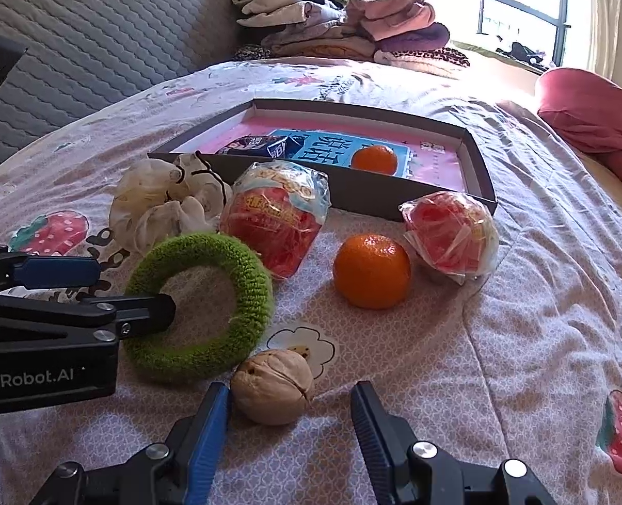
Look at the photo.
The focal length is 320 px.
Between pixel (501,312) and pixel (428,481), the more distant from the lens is pixel (501,312).
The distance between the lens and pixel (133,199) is 0.18 m.
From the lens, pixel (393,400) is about 0.12 m away.
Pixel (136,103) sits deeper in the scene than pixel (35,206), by 0.34 m.
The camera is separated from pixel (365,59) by 1.11 m.
